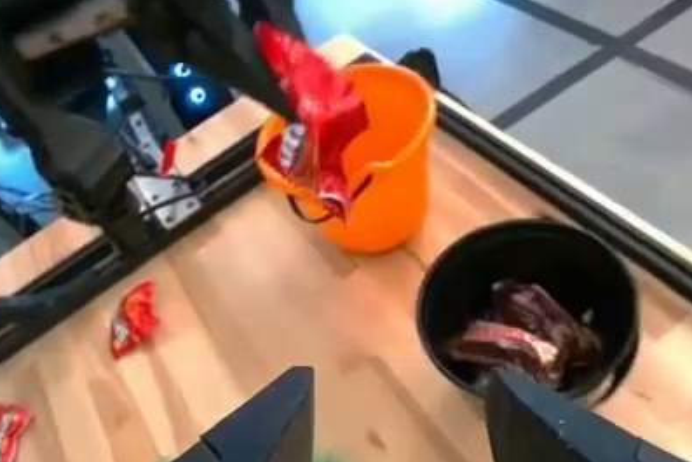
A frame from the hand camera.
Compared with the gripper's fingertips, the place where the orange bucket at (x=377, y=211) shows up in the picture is higher.
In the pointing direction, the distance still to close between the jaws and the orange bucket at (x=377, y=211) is 0.41 meters.
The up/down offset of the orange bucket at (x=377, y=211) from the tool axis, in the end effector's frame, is 0.05 meters down.
